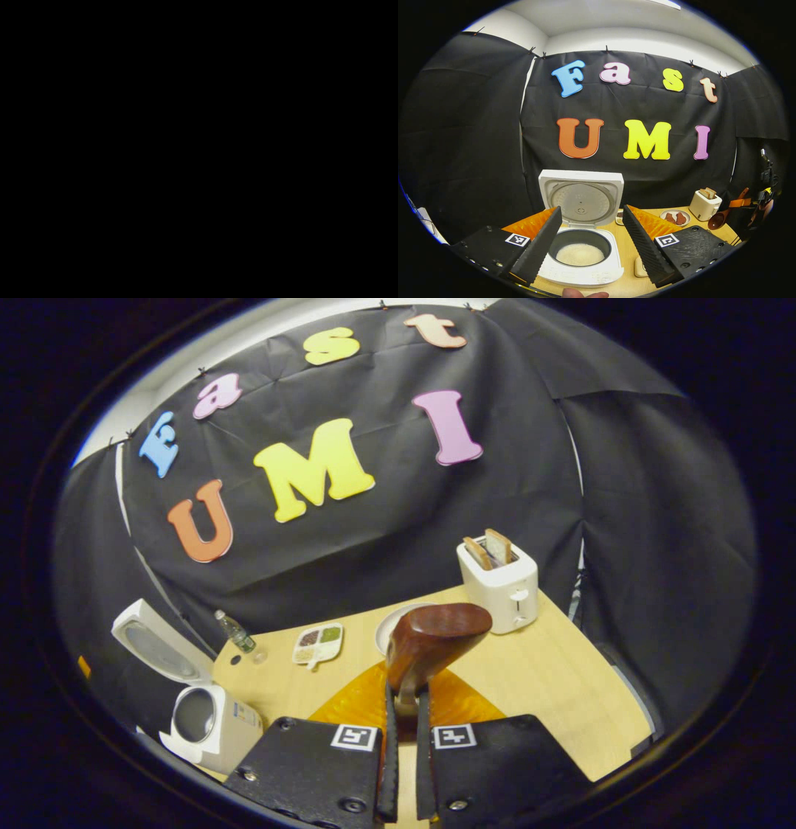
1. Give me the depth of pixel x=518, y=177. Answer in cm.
81.5 centimeters or so.
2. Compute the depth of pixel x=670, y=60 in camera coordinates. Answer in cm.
Roughly 72.4 centimeters from the viewpoint.
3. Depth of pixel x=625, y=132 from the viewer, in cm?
Estimated at 84.8 centimeters.
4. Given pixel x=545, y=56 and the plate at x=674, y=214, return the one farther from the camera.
It's pixel x=545, y=56.
